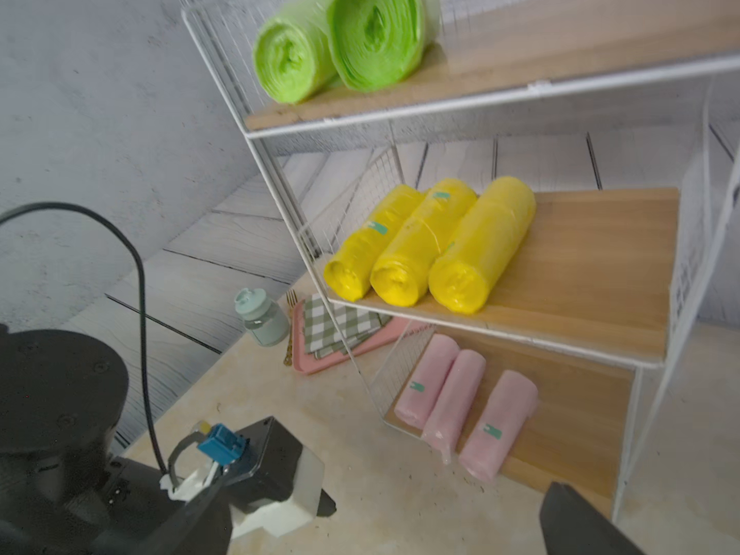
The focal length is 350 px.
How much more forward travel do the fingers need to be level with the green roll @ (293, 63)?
That'd be 211 millimeters.
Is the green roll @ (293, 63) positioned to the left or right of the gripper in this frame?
From what I can see, left.
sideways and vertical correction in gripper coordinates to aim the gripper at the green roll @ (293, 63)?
Shift 66 millimeters to the left and 113 millimeters up.
